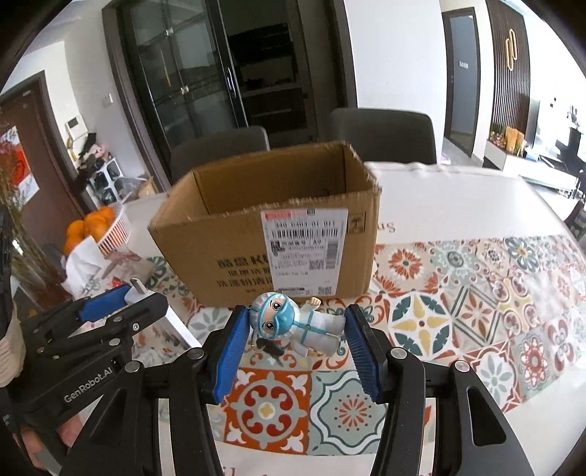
**Question:** Find which of the masked figurine @ (275,316) and the box @ (212,225) lies farther from the camera.
**Answer:** The box.

**Question:** Is the white shipping label @ (304,240)'s width bigger than 17 centimetres?
**Answer:** Nope.

